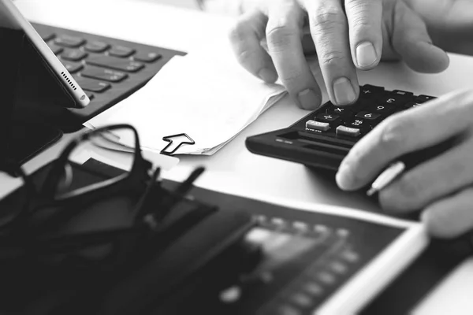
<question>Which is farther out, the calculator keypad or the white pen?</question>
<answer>the calculator keypad</answer>
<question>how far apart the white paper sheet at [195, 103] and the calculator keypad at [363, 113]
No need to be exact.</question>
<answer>0.12 metres</answer>
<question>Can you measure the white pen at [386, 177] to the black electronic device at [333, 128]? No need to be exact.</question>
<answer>0.07 metres</answer>
